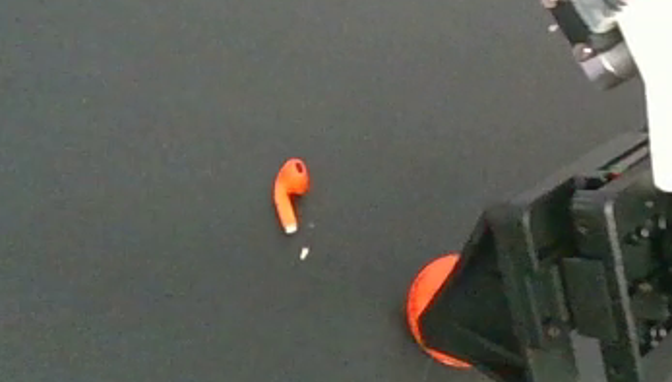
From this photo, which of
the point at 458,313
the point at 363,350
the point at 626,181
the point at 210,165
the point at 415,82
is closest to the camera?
the point at 626,181

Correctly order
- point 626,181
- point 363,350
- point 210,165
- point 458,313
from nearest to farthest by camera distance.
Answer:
1. point 626,181
2. point 458,313
3. point 363,350
4. point 210,165

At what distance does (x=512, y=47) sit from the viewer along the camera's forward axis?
1.548 ft

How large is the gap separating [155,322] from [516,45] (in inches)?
9.67

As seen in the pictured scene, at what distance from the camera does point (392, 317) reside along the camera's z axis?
375 mm

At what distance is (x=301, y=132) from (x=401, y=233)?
70 millimetres

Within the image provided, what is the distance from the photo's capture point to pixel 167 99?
416 mm

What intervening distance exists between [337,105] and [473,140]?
2.79 inches

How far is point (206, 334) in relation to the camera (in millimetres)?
360

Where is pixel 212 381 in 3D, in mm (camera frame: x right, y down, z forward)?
(-45, 73, 351)

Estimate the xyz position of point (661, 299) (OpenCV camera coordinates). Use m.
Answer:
(0.094, 0.032, 0.235)

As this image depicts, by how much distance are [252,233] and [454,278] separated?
12.0 centimetres

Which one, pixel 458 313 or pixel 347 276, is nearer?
pixel 458 313

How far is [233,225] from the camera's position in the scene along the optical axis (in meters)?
0.387

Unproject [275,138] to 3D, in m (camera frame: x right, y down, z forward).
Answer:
(-0.026, -0.025, 0.414)

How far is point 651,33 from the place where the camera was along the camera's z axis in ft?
0.755

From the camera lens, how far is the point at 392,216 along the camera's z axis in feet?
1.318

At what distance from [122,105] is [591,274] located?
251 millimetres

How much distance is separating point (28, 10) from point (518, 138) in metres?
0.243

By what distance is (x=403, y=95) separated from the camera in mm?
440

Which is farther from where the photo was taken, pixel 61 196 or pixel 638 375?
pixel 61 196

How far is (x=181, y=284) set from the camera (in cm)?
37.0
